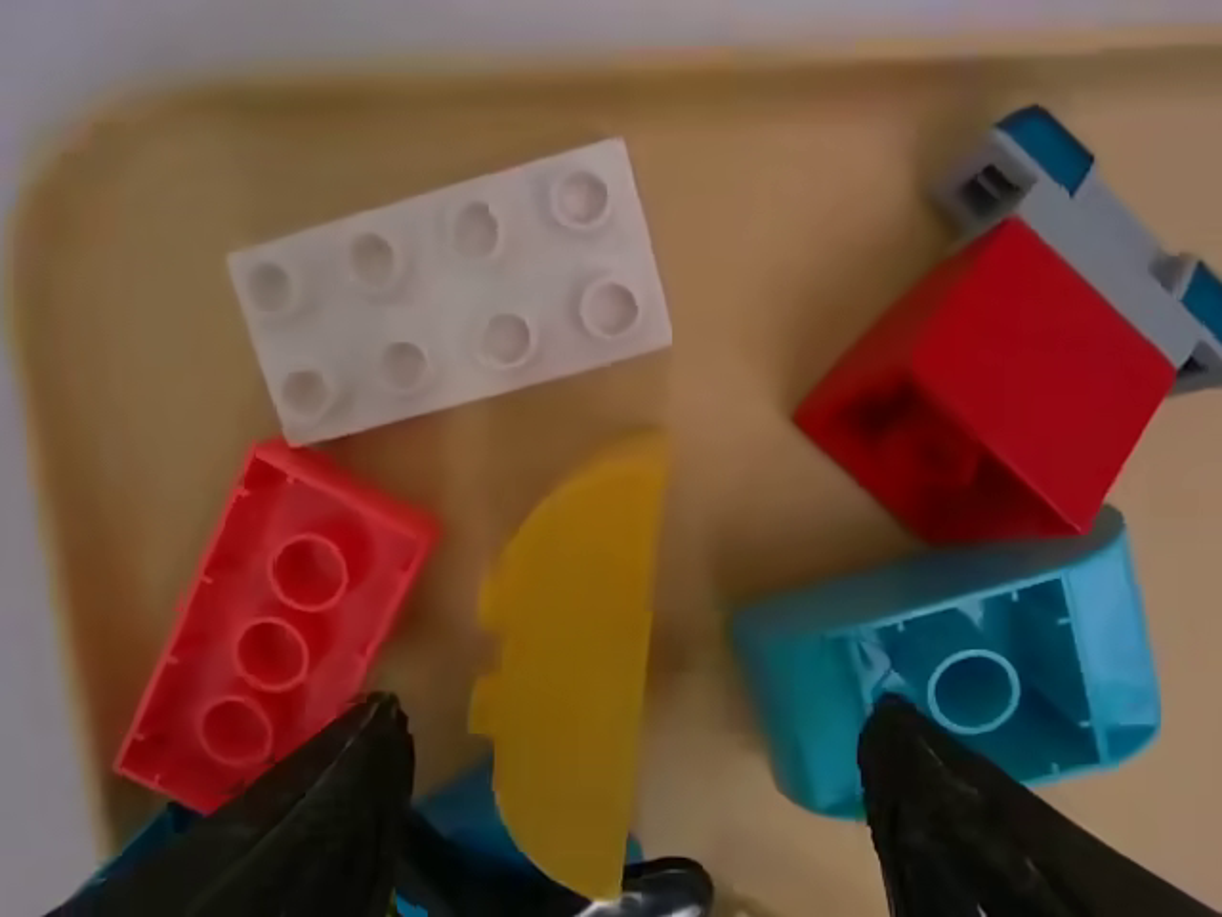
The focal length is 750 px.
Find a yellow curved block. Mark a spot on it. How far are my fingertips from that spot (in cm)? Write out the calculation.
Where the fingertips would meet: pixel (631, 736), depth ≈ 9.5 cm
Yellow curved block: pixel (583, 652), depth ≈ 10.2 cm
Forward = object depth - fingertip depth = 10.2 - 9.5 = 0.7 cm
Right of the fingertips ≈ -0.7 cm
Down from the fingertips ≈ -0.9 cm
Distance = √(forward² + right² + down²) = √(0.7² + (-0.7)² + (-0.9)²) = 1.3 cm
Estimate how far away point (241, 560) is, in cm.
12.5
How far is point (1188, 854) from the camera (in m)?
0.134
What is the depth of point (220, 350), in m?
0.127
